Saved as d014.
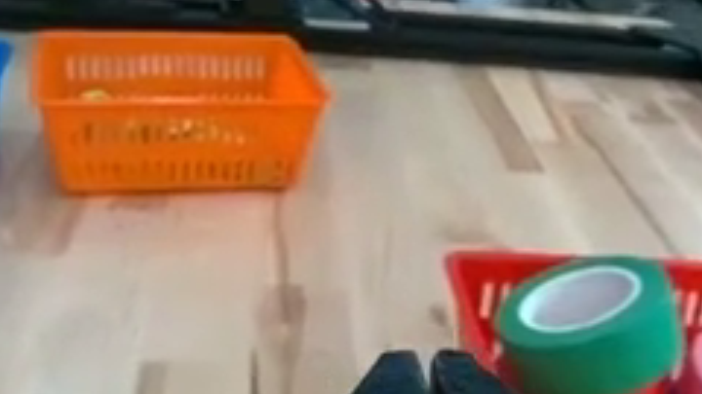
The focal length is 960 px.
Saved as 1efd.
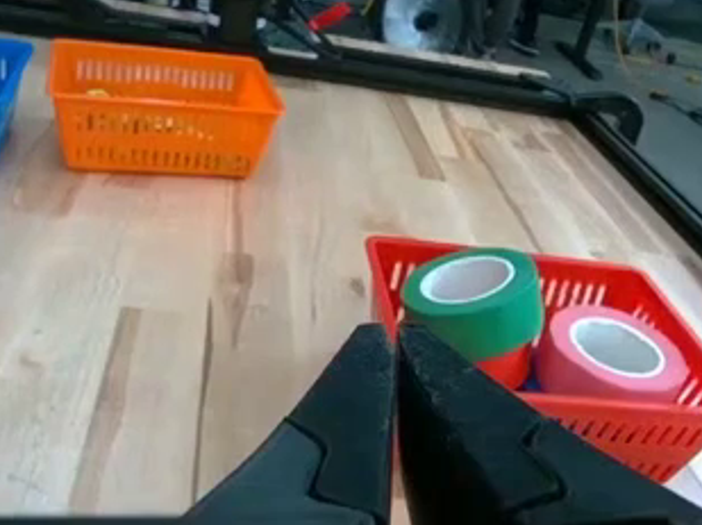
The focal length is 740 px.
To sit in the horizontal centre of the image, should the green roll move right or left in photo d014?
left

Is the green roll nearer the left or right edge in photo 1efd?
right

